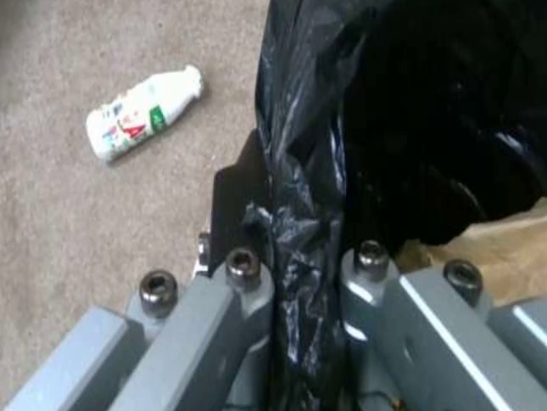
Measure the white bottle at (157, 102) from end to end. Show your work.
Physical span ~ 14.6 cm
Edges: (90, 142), (201, 77)
Apparent span = sqrt((201 - 90)**2 + (142 - 77)**2) = 129 px
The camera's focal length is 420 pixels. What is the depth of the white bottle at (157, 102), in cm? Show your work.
Distance from the camera = focal length * physical span / apparent span = 420 * 14.6 / 129 = 47.5 cm
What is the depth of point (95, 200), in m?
0.51
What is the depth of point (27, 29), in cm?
66.9
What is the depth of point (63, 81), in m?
0.60
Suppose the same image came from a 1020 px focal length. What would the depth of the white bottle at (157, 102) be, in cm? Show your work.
Distance from the camera = focal length * physical span / apparent span = 1020 * 14.6 / 129 = 115.4 cm
